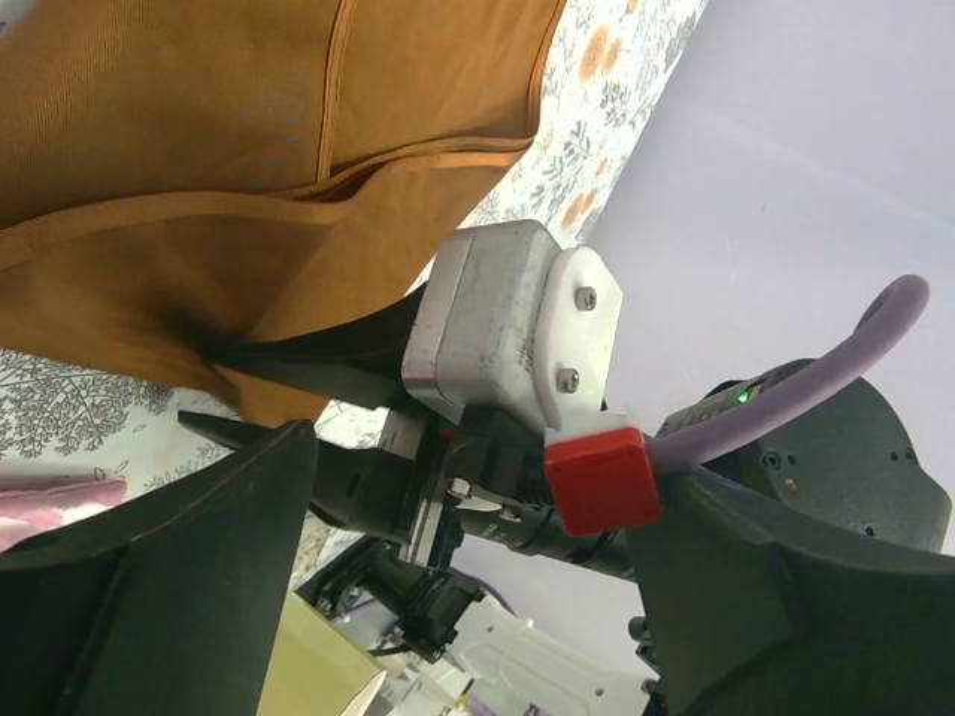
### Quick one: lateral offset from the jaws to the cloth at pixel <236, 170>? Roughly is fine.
left: 0.08 m

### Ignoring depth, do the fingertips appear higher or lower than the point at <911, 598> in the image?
higher

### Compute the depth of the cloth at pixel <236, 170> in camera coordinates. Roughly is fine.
0.20 m

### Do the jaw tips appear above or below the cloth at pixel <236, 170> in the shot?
below

